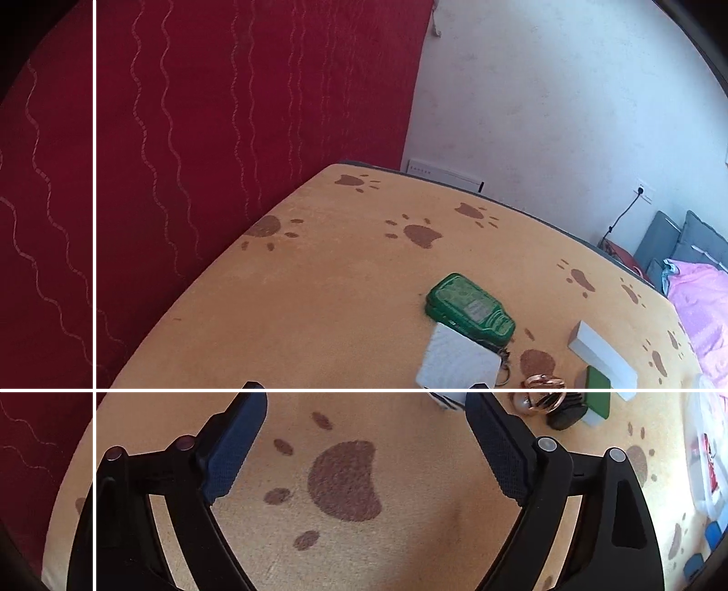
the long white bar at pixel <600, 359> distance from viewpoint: 0.176 m.
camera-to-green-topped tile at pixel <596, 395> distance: 0.145 m.
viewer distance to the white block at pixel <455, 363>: 0.125 m.
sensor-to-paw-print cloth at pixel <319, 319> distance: 0.188 m.
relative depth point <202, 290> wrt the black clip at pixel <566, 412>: 0.054 m.
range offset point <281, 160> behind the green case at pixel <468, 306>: 0.098 m.
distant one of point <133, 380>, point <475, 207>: Point <475, 207>.
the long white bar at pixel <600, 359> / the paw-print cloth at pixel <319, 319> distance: 0.237 m.
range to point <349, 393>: 0.154 m.
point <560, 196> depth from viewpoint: 1.146 m.
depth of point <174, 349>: 0.152 m.
